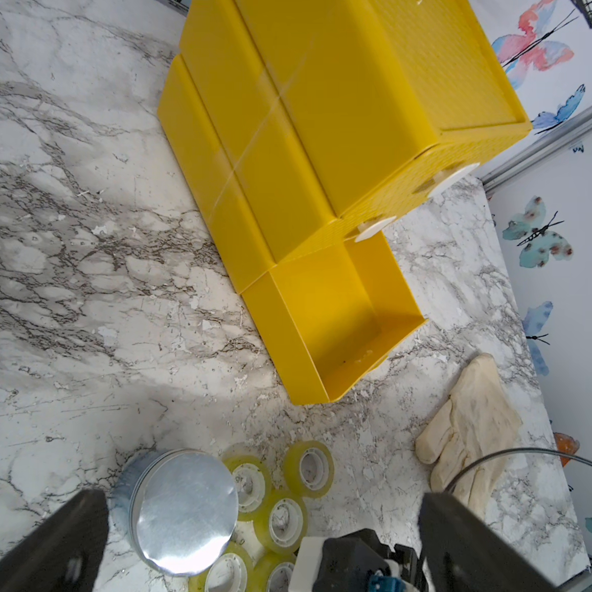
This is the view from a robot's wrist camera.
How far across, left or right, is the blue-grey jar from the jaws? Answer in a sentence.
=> The lateral shift required before the jaws line up with the blue-grey jar is 1.8 in left.
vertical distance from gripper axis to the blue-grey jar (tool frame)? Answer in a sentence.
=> For the arm to point straight at the blue-grey jar, its up/down shift in the gripper's own frame is 3.8 in down.
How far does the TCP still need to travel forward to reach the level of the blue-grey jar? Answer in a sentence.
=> Along the tool axis, the blue-grey jar sits beyond the tool tip by 2.6 in.
